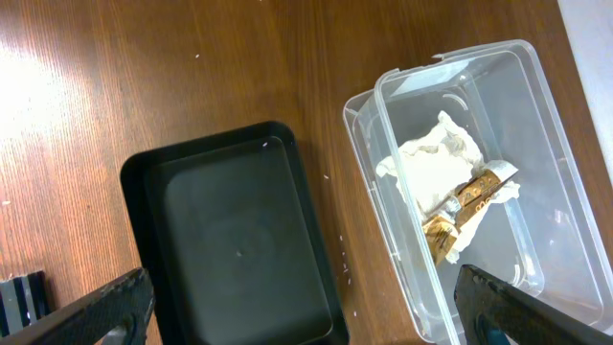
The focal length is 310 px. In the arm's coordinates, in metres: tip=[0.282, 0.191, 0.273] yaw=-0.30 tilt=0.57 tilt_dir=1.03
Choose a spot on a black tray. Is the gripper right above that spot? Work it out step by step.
Black tray: at (228, 236)
Spot straight below the gripper: (271, 223)
Offset right in the image ~ -0.050 m
Offset up in the image ~ -0.014 m
Image right, in the arm's axes = (cos(yaw), sin(yaw)) = (cos(-0.30), sin(-0.30)) = (0.955, -0.296)
Image up, in the arm's axes = (-sin(yaw), cos(yaw)) = (0.296, 0.955)
Move = offset right * image right + offset up * image up = -0.050 * (0.955, -0.296) + (-0.014) * (0.296, 0.955) = (-0.052, 0.001) m
Goal = tip + move = (0.282, 0.191) + (-0.052, 0.001) = (0.230, 0.192) m
Length of the move = sqrt((-0.052)**2 + 0.001**2) = 0.052 m
Lined up (within 0.02 m)? 0.052 >= 0.02, so no
